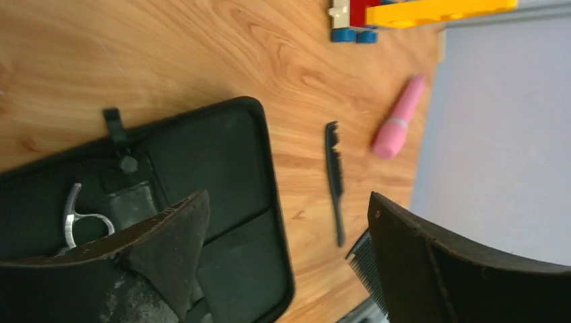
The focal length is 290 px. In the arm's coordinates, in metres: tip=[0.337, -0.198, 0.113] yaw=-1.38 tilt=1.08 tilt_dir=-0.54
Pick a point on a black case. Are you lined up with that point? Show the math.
Black case: at (198, 151)
Spot straight below the gripper: (190, 174)
Offset right in the picture ≈ 0.007 m
Offset up in the picture ≈ 0.015 m
Picture right, in the arm's axes = (cos(yaw), sin(yaw)) = (cos(-1.38), sin(-1.38)) = (0.190, -0.982)
Picture up, in the arm's axes = (-sin(yaw), cos(yaw)) = (0.982, 0.190)
Move = offset right * picture right + offset up * picture up = 0.007 * (0.190, -0.982) + 0.015 * (0.982, 0.190) = (0.016, -0.004) m
Target = tip + move = (0.337, -0.198) + (0.016, -0.004) = (0.353, -0.202) m
Distance to move = sqrt(0.016^2 + (-0.004)^2) = 0.016 m
Lined up (within 0.02 m)? 0.016 < 0.02, so yes
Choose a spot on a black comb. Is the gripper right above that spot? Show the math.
Black comb: at (332, 138)
Spot straight below the gripper: (190, 174)
Offset right in the picture ≈ 0.218 m
Offset up in the picture ≈ 0.012 m
Picture right, in the arm's axes = (cos(yaw), sin(yaw)) = (cos(-1.38), sin(-1.38)) = (0.190, -0.982)
Picture up, in the arm's axes = (-sin(yaw), cos(yaw)) = (0.982, 0.190)
Move = offset right * picture right + offset up * picture up = 0.218 * (0.190, -0.982) + 0.012 * (0.982, 0.190) = (0.053, -0.212) m
Target = tip + move = (0.337, -0.198) + (0.053, -0.212) = (0.390, -0.410) m
Distance to move = sqrt(0.053^2 + (-0.212)^2) = 0.219 m
Lined up (within 0.02 m)? 0.219 >= 0.02, so no
